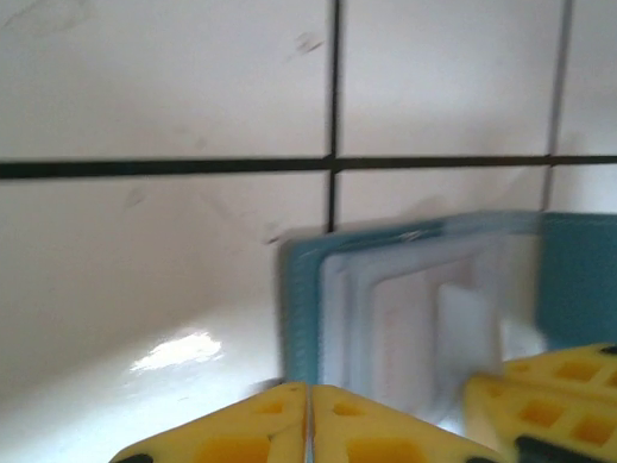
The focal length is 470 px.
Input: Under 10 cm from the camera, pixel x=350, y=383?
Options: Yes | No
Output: No
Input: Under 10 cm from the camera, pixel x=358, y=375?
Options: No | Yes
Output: No
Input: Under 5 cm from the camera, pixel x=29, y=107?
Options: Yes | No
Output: No
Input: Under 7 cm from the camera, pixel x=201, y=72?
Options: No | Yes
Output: No
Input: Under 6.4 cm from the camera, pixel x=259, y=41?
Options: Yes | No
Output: No
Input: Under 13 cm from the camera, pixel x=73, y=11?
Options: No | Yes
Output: Yes
